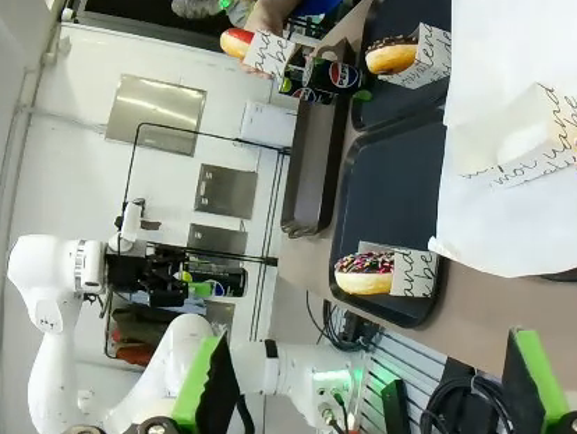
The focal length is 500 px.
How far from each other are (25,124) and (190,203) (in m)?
1.639

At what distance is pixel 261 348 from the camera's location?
1051mm

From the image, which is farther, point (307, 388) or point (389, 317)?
point (307, 388)

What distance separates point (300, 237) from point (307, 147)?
0.615ft

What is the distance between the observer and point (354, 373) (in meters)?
1.017

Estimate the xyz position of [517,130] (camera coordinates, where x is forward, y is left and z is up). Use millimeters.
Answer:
(374, -184, 70)

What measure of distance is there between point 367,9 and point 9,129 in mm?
3723

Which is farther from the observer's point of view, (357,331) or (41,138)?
(41,138)

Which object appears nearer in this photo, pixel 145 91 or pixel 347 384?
pixel 347 384

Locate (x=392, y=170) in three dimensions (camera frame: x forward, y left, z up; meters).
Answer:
(0.671, -0.140, 0.062)

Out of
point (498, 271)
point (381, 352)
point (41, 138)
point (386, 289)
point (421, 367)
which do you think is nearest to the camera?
point (498, 271)

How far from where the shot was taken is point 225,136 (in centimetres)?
450.5

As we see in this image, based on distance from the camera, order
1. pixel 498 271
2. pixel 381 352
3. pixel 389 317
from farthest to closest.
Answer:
pixel 381 352
pixel 389 317
pixel 498 271

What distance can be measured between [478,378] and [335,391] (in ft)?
1.419

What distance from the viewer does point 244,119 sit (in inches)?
179.35

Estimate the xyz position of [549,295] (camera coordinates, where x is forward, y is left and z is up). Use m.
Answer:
(0.369, -0.211, -0.065)

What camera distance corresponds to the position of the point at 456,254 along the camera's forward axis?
441mm

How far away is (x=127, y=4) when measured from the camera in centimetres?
437.3

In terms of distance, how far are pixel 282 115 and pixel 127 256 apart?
13.266 feet

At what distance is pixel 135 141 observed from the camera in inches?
169.17

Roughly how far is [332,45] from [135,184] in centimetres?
355.6

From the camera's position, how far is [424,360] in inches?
31.69

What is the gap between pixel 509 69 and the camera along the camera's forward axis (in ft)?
1.279
